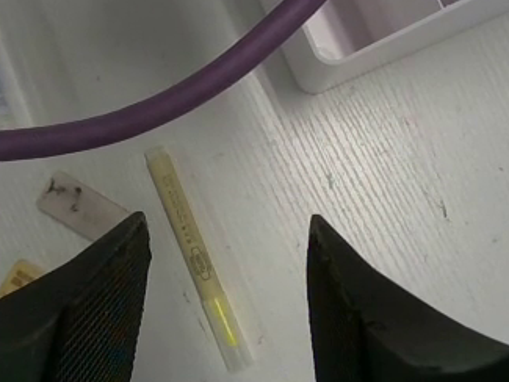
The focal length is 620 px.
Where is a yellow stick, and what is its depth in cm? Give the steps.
Position in the image: (198, 263)
Opposite edges: (154, 150), (241, 368)
Size in the image = √((241 - 154)² + (368 - 150)²) = 235 px
Physical size ≈ 11.9 cm
Distance = focal length × physical size / size in the image = 620 × 11.9 / 235 = 31.4 cm
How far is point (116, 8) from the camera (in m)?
0.323
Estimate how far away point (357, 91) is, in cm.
32.4
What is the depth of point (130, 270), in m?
0.125
